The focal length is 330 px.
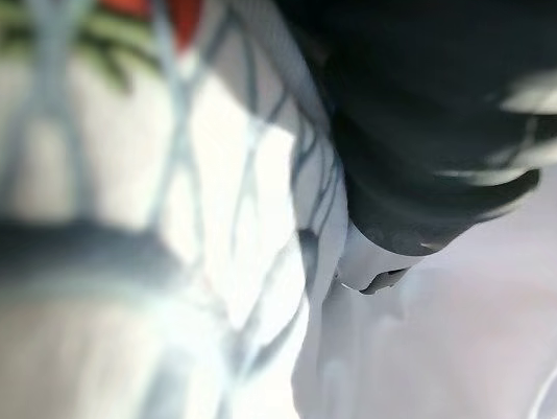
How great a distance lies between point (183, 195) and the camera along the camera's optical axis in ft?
0.242

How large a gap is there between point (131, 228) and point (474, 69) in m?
0.074

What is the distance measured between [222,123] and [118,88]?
0.025m

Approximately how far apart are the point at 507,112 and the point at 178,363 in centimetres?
8.9

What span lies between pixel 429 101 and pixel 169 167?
5.9 centimetres

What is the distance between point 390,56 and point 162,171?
55 mm

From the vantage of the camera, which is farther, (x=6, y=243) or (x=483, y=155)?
(x=483, y=155)

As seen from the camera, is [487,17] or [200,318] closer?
[487,17]

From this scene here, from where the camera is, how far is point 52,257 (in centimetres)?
5.6

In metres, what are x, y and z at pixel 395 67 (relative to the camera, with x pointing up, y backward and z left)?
(0.031, -0.073, -0.025)

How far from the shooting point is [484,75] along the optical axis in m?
0.065

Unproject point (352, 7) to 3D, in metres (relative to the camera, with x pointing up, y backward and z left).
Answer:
(0.041, -0.070, -0.015)

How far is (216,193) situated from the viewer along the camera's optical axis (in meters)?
0.081

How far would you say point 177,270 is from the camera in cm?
7.3

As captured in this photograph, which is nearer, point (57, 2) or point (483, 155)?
point (57, 2)

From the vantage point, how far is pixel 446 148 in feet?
0.255

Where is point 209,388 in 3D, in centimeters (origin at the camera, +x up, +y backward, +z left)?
(-4.6, -8.2, 1.8)

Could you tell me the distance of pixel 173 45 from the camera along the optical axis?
7.1 centimetres

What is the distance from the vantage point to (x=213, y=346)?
0.083 metres

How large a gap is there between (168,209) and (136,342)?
28 mm

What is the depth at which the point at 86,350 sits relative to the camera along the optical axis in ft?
0.186
